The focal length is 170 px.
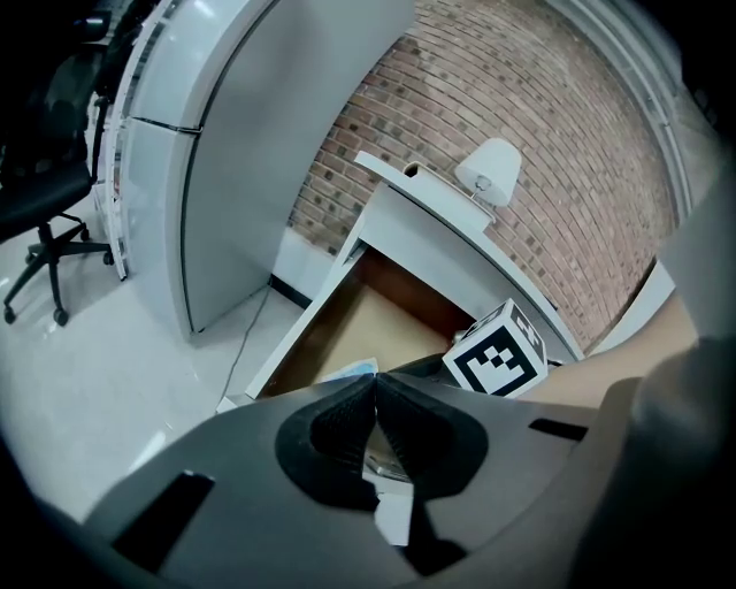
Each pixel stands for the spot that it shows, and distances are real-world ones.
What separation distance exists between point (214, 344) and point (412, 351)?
2.409 feet

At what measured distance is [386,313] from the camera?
0.37 meters

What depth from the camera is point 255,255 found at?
2.139 ft

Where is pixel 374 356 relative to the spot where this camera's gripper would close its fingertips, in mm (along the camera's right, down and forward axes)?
(-3, 64, 199)

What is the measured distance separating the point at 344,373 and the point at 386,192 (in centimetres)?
26.3

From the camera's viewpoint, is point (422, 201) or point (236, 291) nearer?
point (422, 201)

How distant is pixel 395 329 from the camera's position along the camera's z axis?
355 millimetres

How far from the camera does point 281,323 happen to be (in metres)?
0.79

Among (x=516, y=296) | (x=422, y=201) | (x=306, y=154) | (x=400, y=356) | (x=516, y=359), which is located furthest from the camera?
(x=306, y=154)

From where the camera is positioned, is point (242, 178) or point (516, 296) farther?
point (242, 178)

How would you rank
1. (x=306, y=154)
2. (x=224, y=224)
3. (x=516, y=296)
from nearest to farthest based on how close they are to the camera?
(x=516, y=296) < (x=224, y=224) < (x=306, y=154)

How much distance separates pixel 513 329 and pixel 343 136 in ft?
2.82

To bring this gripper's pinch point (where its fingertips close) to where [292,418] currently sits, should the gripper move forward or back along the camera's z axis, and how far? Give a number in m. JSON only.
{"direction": "back", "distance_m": 0.054}

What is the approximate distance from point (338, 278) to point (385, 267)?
135 millimetres

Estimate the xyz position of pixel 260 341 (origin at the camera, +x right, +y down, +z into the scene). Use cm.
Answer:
(-48.4, 21.2, 66.8)

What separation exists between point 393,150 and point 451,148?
0.23 meters

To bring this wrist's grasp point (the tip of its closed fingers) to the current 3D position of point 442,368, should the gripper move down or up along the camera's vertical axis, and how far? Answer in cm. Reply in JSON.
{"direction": "down", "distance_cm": 3.9}

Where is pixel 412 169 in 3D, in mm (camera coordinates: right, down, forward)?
(63, -191, 233)

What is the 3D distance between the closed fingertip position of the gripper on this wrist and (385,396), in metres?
0.02

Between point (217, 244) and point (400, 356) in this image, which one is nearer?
point (400, 356)

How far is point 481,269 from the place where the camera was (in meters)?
0.22

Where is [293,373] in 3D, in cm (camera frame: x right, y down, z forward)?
(-12.0, 12.5, 24.2)

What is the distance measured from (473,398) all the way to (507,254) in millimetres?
872

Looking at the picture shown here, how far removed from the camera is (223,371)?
49.6 cm

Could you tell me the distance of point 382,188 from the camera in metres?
0.20

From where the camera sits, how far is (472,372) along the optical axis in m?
0.12

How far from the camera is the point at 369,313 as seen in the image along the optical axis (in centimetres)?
34.9
